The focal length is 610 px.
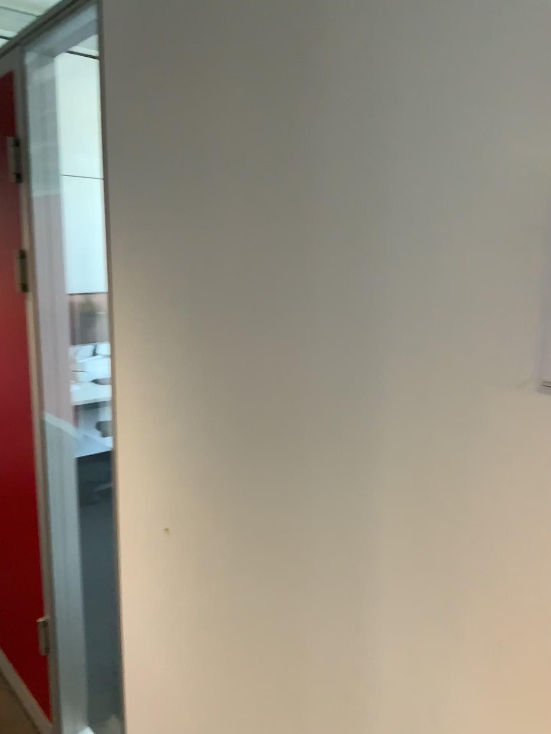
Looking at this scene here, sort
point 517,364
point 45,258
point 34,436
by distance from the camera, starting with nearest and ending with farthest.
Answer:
point 517,364, point 45,258, point 34,436

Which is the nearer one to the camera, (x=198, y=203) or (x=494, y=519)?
(x=494, y=519)

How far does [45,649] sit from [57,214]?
140 centimetres

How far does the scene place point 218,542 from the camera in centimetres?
114

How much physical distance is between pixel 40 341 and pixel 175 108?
966 millimetres

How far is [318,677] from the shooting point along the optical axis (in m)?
0.97

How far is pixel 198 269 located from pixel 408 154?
47cm

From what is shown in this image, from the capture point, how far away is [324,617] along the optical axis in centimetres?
94

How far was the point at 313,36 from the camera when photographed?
82cm

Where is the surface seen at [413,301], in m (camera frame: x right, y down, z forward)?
(0.17, -0.08, 0.74)

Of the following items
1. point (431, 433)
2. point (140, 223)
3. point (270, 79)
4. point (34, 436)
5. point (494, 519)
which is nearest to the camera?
point (494, 519)

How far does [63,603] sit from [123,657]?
0.45 m

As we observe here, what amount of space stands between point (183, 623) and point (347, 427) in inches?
27.1

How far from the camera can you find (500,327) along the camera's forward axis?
0.65 metres

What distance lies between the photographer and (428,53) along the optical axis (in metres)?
0.69

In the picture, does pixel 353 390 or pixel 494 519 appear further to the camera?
pixel 353 390

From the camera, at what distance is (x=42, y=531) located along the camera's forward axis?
1968mm

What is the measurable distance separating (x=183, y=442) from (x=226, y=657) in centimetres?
42

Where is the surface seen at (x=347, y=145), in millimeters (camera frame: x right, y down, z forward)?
(94, -288, 798)

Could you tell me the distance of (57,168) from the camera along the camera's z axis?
1713 millimetres

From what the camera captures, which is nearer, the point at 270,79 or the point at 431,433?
the point at 431,433

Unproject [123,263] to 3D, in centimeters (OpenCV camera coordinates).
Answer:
(-32, -22, 130)

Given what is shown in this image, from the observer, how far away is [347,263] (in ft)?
2.69
